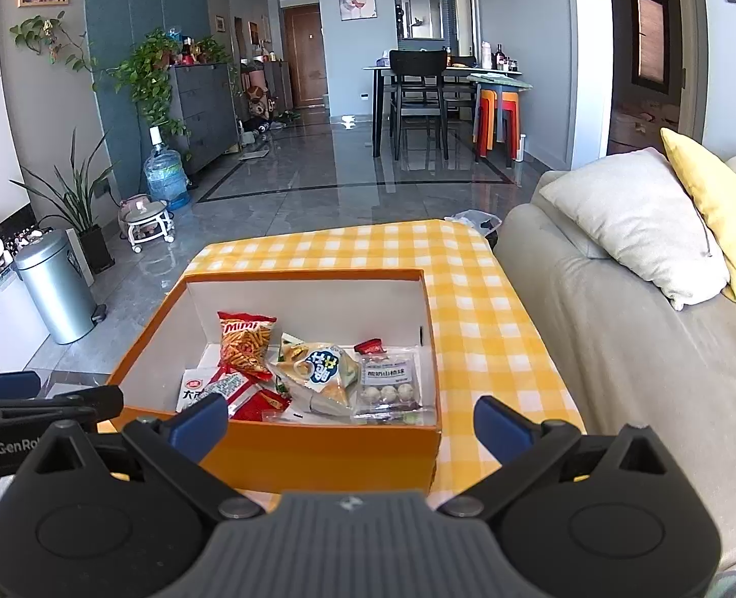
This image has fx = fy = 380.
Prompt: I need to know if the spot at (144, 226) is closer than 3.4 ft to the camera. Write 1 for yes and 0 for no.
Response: 0

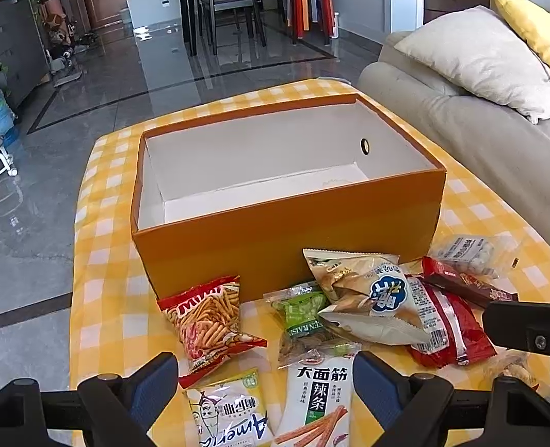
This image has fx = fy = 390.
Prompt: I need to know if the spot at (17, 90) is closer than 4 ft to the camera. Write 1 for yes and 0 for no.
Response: 0

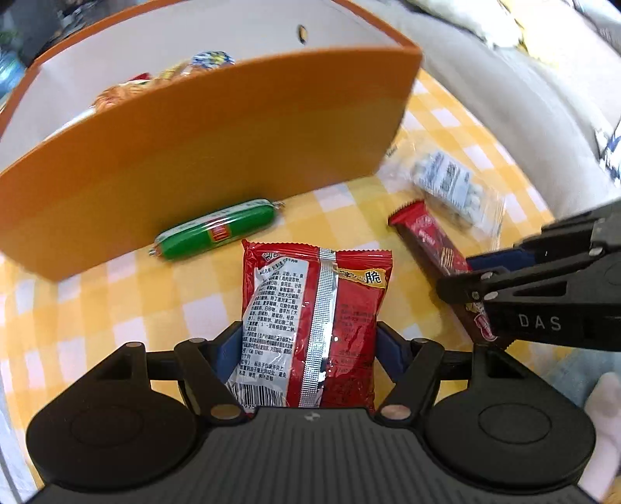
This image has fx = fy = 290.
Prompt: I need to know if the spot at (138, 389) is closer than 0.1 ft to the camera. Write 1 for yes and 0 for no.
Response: 0

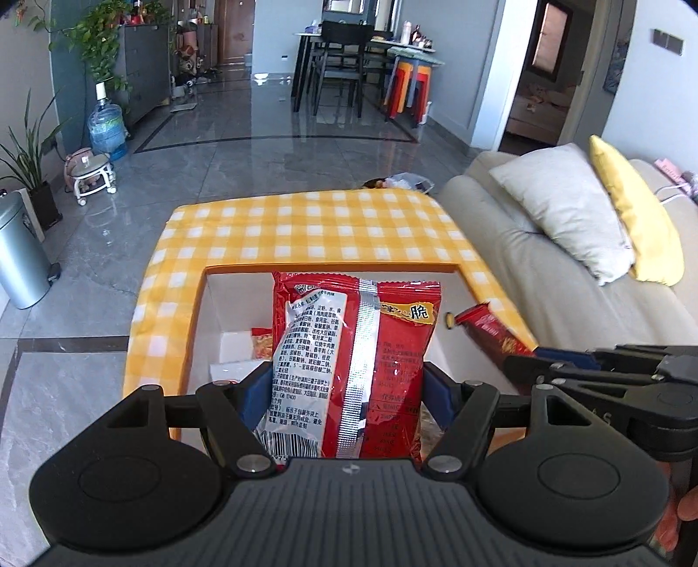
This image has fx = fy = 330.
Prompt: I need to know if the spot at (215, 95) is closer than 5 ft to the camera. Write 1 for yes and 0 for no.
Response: 0

